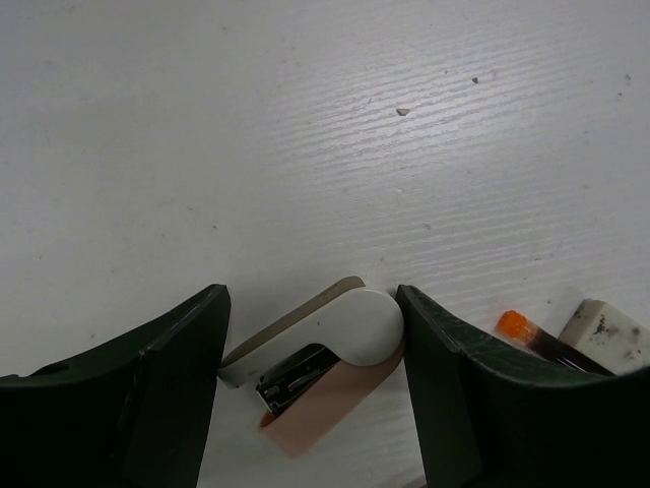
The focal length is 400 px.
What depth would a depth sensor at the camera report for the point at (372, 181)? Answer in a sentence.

The distance between the camera and the point at (372, 181) comes out to 6.0 in.

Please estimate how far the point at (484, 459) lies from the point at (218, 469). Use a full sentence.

Taking depth into account, the point at (484, 459) and the point at (218, 469) are 4.9 in apart.

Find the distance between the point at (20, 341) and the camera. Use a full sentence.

In this image, the depth of the point at (20, 341) is roughly 6.1 in.

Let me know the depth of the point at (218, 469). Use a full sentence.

The distance from the camera to the point at (218, 469) is 6.2 in.

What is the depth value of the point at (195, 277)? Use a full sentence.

The camera is separated from the point at (195, 277) by 6.1 in.

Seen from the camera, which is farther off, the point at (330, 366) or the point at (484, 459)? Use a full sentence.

For the point at (330, 366) versus the point at (484, 459), the deeper object is the point at (330, 366).

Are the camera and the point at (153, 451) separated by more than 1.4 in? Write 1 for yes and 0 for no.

1

